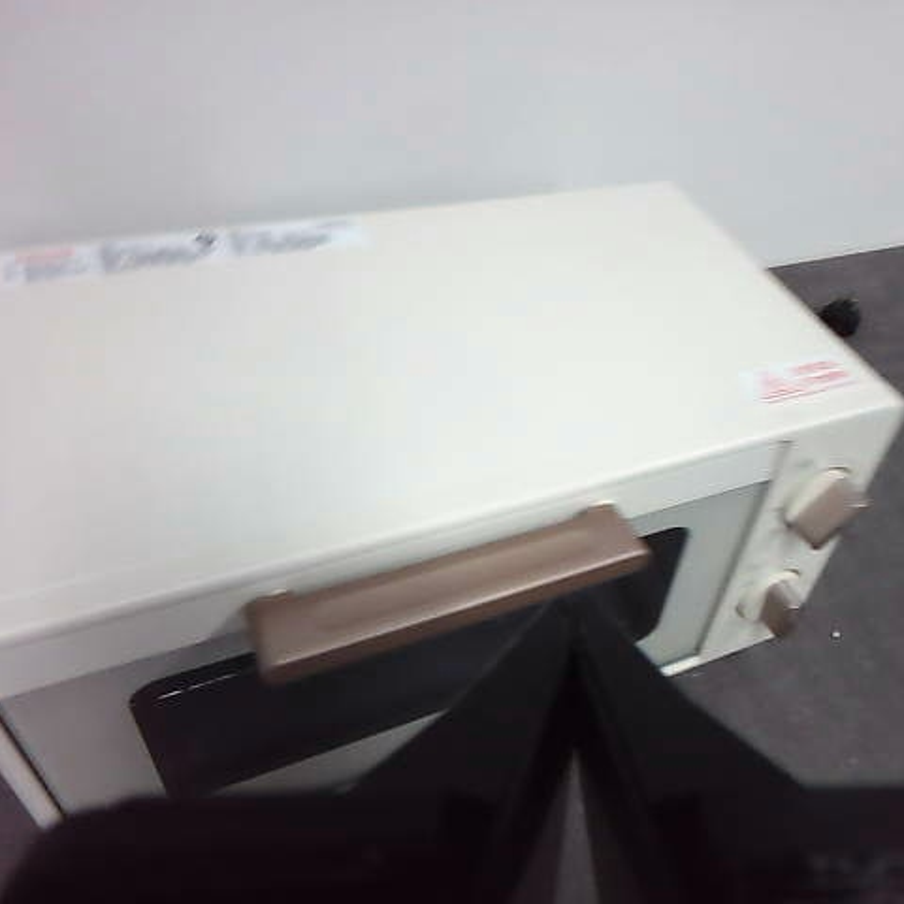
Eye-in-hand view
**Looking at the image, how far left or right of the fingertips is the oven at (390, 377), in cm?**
Left: 7.2 cm

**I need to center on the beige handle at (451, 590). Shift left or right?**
Left

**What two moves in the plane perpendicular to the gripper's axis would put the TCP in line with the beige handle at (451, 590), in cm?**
Left: 4.1 cm, down: 7.1 cm

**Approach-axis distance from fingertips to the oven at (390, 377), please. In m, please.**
0.219 m

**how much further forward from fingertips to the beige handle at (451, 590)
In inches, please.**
5.7 in

